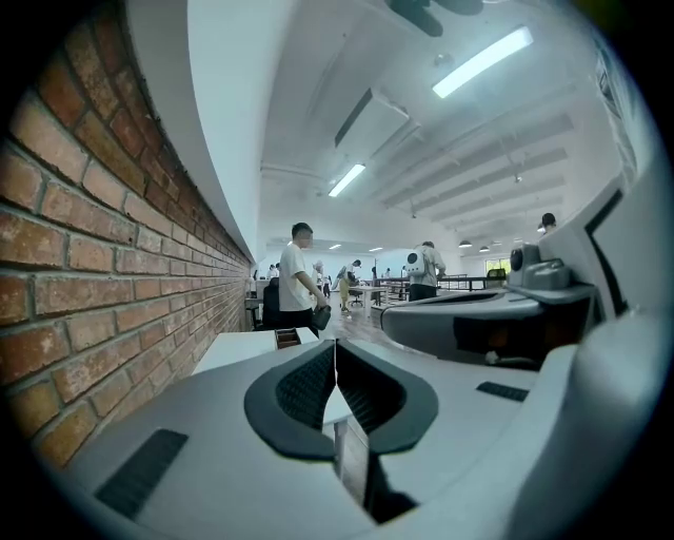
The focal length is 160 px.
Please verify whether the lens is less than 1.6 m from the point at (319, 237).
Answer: No.
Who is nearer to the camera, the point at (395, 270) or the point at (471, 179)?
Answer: The point at (471, 179).
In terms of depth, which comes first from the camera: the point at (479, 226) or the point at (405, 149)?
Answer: The point at (405, 149).
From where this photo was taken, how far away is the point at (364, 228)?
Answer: Approximately 4.27 m.
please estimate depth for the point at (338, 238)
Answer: Approximately 4.06 m.
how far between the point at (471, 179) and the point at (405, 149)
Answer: Approximately 2.23 m.
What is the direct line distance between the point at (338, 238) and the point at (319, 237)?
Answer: Approximately 0.51 m.
